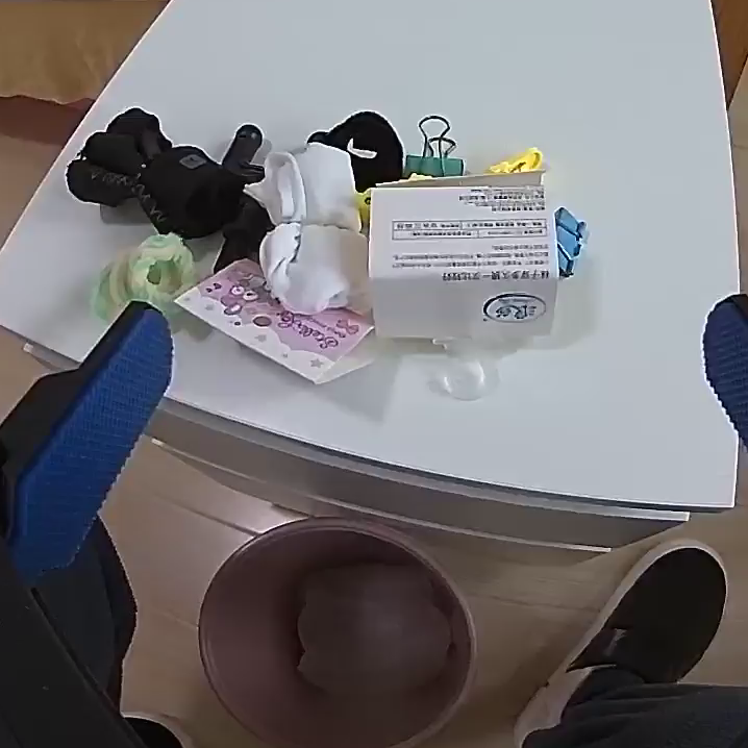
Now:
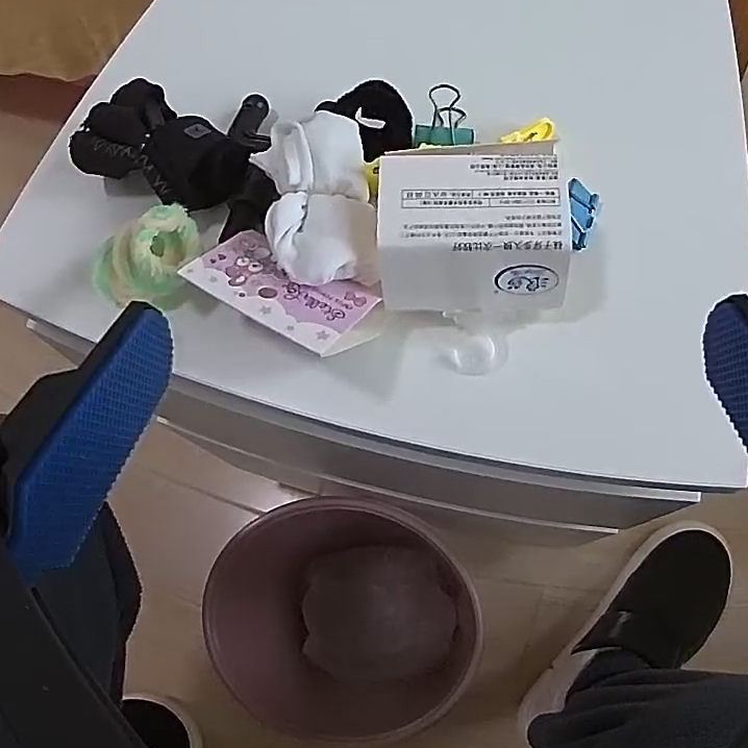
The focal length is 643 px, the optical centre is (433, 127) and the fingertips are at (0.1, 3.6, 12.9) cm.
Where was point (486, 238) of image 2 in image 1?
[475, 268]
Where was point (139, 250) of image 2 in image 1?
[136, 278]
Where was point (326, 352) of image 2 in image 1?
[320, 379]
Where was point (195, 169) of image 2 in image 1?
[191, 198]
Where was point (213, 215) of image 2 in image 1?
[208, 243]
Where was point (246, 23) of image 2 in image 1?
[240, 52]
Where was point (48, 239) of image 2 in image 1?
[46, 264]
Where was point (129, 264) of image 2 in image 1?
[127, 291]
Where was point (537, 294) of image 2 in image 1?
[525, 321]
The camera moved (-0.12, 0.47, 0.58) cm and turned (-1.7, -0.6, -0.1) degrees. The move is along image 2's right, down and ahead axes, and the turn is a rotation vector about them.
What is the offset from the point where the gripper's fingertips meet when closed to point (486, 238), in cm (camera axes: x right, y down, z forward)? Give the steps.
Match in image 1: (475, 268)
Lens distortion: too large to triangulate
Depth by eye ≈ 20.7 cm
Right of the camera = (x - centre x) * depth / focal length = (486 - 433) * 20.7 / 643 = 1.7 cm
Down from the camera = (y - centre y) * depth / focal length = (238 - 127) * 20.7 / 643 = 3.6 cm
From the fingertips = (right, down, depth) - fingertips = (1.7, 3.6, 20.7) - (0.1, 3.6, 12.9) = (1.6, 0.0, 7.8) cm
If I closed now, would that point be between the fingertips? no
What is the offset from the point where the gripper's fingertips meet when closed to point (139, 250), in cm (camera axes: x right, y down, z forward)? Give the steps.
Match in image 1: (136, 278)
Lens distortion: too large to triangulate
Depth by eye ≈ 22.8 cm
Right of the camera ≈ -11.4 cm
Down from the camera ≈ 4.8 cm
From the fingertips = (right, down, depth) - fingertips = (-11.4, 4.8, 22.8) - (0.1, 3.6, 12.9) = (-11.5, 1.2, 9.9) cm
If I closed now, would that point be between the fingertips? no
